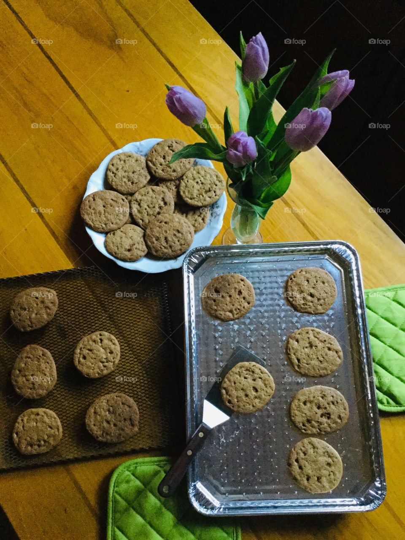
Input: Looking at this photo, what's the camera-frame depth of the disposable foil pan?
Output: ~102.6 cm.
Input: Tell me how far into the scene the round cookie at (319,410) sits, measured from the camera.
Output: ~102.7 cm.
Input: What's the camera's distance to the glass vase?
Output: ~106.2 cm.
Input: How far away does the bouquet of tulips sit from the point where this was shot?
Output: ~88.9 cm.
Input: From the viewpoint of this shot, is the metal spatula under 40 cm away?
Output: No.
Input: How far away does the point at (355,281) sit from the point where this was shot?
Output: ~107.3 cm.
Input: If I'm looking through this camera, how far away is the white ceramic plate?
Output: ~109.0 cm.
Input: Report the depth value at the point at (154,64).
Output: ~119.7 cm.
